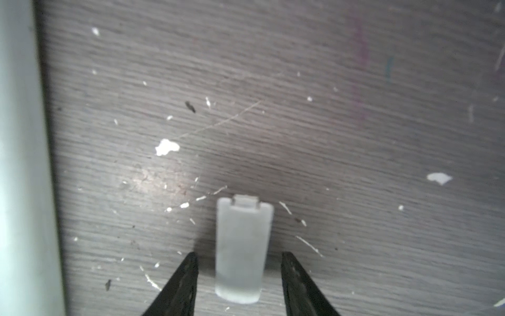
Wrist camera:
### The small white plastic cover at pixel x=241, y=257 — how wide is it in reality?
I'd put it at 2.7 cm.

### How long is it, the small white plastic cover at pixel x=241, y=257?
It measures roughly 6.1 cm.

### From this vantage point, how far off is the small white plastic cover at pixel x=241, y=257?
The depth is 9.4 cm.

